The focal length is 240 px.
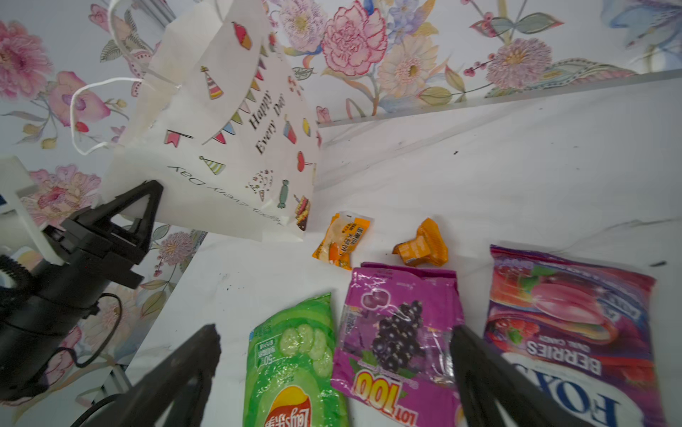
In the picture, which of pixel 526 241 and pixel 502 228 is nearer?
pixel 526 241

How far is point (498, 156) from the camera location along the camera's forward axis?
1.271 feet

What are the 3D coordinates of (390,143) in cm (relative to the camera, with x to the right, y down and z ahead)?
(12.8, -12.0, 52.3)

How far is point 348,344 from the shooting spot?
0.296 metres

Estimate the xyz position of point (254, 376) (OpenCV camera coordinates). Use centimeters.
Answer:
(-12.2, 25.8, 37.7)

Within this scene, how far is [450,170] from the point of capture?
0.416 meters

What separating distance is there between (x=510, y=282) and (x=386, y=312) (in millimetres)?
145

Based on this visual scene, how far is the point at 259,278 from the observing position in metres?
0.507

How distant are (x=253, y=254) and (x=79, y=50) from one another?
21.92 inches

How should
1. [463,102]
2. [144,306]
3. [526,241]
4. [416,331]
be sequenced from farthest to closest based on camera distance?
1. [144,306]
2. [463,102]
3. [526,241]
4. [416,331]

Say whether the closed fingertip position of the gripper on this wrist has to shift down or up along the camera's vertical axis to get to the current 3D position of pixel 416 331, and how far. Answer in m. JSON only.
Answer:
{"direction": "down", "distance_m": 0.090}

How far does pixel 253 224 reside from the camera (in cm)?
38.9

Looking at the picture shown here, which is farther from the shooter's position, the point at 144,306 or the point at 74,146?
the point at 144,306

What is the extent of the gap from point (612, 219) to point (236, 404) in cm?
57.7

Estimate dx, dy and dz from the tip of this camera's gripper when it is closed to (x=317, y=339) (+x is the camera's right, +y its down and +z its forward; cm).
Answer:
(-2.0, 14.2, 26.2)

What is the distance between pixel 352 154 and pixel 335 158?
4.5cm

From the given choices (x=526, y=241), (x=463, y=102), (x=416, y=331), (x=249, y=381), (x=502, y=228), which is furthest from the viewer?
(x=463, y=102)

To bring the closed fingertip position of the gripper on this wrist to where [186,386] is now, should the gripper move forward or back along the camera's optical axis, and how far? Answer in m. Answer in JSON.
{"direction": "back", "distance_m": 0.017}

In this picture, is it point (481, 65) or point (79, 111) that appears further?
point (79, 111)

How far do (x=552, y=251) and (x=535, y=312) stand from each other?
0.291ft

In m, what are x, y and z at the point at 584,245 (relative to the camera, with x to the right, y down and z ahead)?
(0.297, 0.048, 0.280)

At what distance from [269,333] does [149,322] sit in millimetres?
475

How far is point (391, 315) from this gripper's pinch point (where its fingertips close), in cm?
23.0

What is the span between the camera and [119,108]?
22.51 inches

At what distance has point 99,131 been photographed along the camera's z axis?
54.8cm

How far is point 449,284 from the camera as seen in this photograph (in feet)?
0.892

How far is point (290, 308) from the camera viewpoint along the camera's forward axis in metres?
0.407
